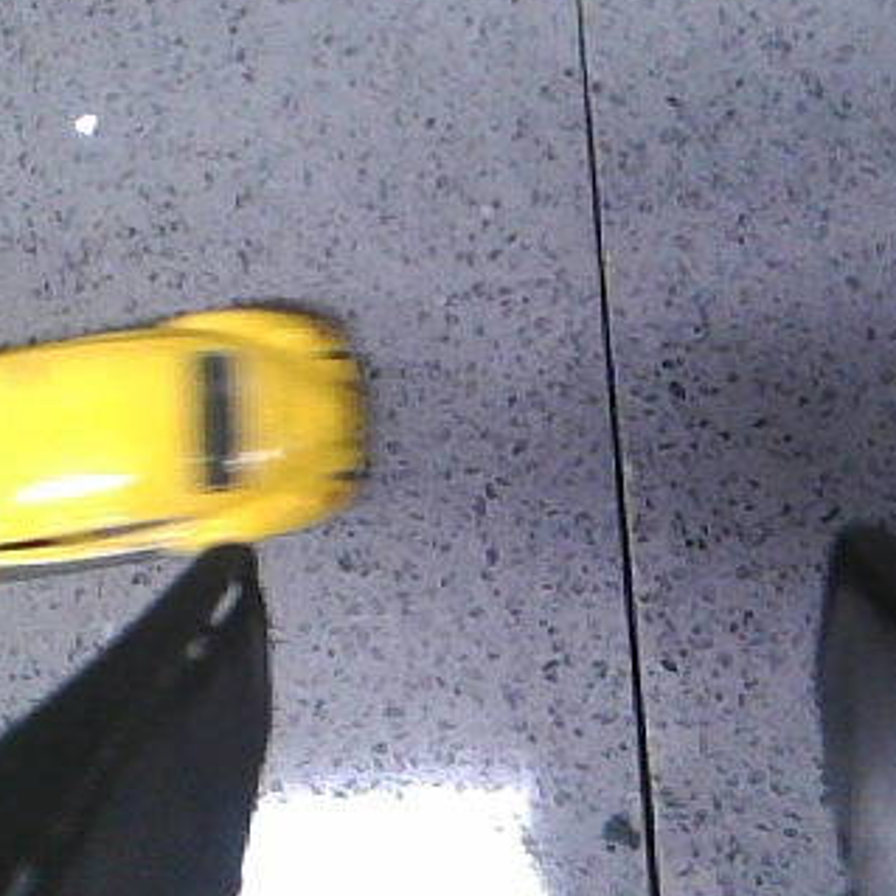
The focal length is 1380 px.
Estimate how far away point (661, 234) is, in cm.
29.6
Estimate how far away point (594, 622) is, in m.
0.281
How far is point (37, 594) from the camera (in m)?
0.285
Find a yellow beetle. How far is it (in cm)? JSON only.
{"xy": [192, 433], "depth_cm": 26.3}
